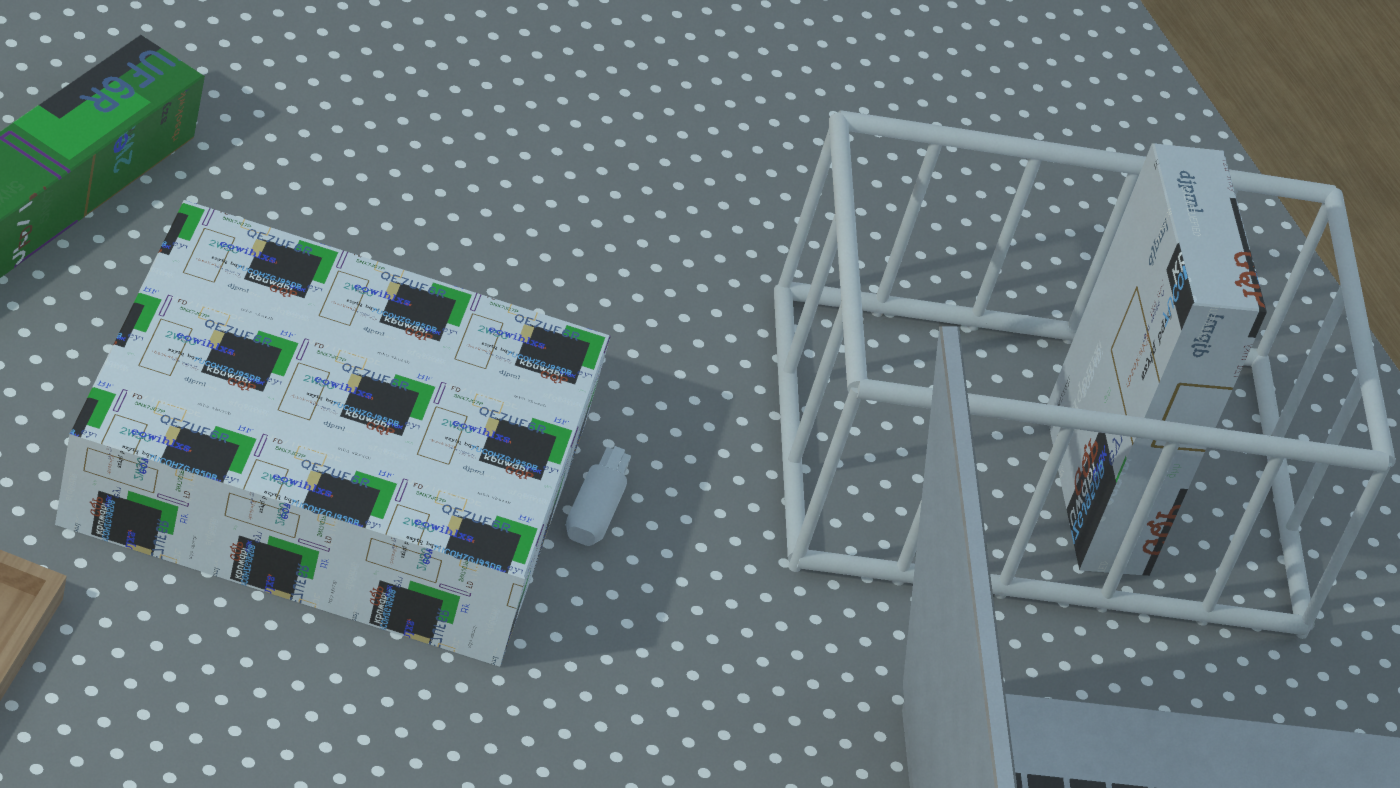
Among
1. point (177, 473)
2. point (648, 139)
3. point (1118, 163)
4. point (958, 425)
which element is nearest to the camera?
point (958, 425)

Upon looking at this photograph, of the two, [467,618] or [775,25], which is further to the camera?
[775,25]

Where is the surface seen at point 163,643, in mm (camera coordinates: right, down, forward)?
(-225, 105, 1704)

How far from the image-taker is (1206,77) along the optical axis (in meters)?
3.57

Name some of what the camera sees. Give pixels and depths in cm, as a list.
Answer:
- box (1156, 348): 177.4 cm

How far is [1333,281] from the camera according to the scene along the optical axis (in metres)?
2.04

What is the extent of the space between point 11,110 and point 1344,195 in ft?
5.95

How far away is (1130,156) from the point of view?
6.158 ft

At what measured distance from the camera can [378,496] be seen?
170.9 cm

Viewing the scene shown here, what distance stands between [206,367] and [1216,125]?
61.4 cm

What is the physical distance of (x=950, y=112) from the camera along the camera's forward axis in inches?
81.15

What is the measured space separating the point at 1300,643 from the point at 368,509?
1.456 ft

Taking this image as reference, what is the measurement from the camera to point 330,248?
180.7 cm

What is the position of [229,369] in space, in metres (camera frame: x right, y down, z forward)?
(-0.202, -0.011, 1.742)

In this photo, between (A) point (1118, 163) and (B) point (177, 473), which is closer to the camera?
(B) point (177, 473)

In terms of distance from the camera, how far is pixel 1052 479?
1.77 meters

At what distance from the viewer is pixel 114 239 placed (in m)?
1.87

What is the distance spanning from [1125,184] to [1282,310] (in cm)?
11.6
